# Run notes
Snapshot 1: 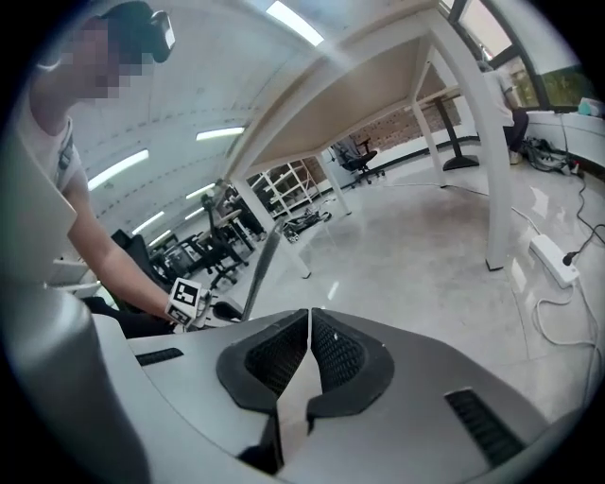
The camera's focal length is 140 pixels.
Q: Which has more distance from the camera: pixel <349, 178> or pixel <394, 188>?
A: That would be pixel <349, 178>.
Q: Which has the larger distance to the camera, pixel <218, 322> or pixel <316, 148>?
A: Pixel <316, 148>.
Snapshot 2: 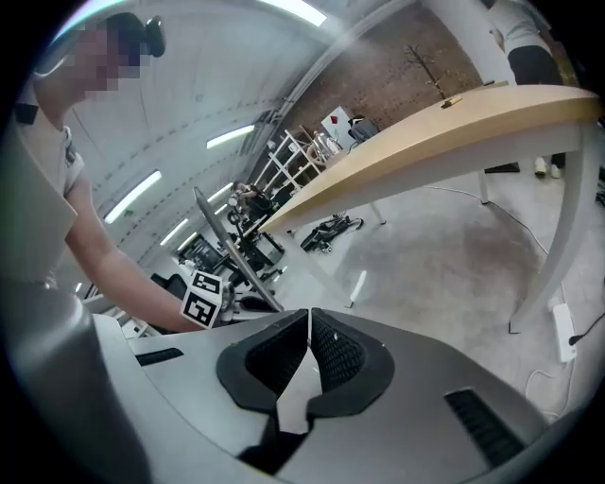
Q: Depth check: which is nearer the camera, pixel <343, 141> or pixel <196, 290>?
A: I'd say pixel <196, 290>.
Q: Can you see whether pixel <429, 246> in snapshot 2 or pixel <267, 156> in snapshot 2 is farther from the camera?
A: Pixel <267, 156> in snapshot 2 lies farther out.
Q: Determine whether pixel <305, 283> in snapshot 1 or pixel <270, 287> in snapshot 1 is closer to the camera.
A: I'd say pixel <305, 283> in snapshot 1.
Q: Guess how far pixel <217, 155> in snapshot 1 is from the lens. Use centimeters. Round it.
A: It's about 354 cm away.
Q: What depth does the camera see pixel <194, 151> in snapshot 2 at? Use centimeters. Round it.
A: That's 227 cm.
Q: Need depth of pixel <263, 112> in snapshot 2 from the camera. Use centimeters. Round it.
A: 266 cm.
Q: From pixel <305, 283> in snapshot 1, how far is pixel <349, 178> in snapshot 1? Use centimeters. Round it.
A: approx 272 cm
